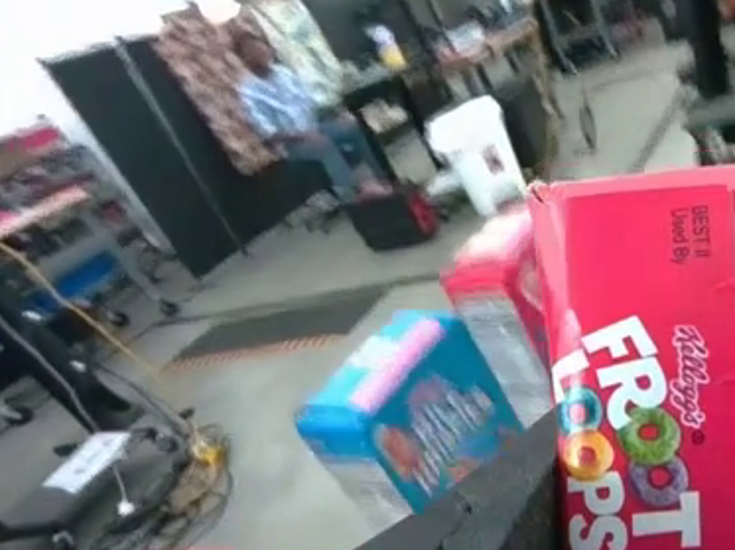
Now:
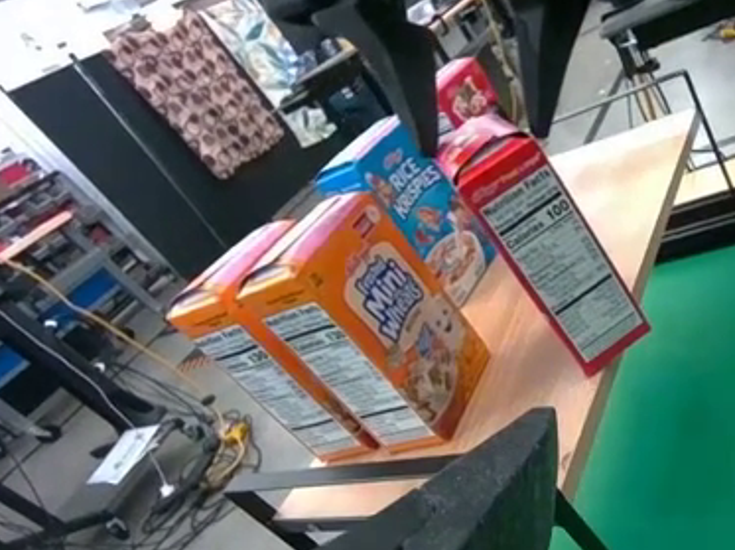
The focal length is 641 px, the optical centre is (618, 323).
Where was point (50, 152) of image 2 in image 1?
[78, 127]
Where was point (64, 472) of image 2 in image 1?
[24, 464]
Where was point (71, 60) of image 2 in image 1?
[118, 42]
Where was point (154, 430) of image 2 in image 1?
[124, 438]
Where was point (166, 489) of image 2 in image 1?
[124, 507]
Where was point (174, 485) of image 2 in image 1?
[134, 504]
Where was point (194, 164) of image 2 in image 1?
[217, 156]
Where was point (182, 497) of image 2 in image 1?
[139, 519]
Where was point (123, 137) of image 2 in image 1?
[153, 121]
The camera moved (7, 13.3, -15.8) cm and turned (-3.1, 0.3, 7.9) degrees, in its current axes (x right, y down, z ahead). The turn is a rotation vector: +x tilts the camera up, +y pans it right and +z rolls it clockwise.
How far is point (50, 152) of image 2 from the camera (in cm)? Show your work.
In image 1: (78, 127)
Lens distortion: too large to triangulate
Depth ~ 408.0 cm
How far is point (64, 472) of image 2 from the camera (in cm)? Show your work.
In image 1: (24, 464)
Lens distortion: too large to triangulate
Depth ~ 314.7 cm
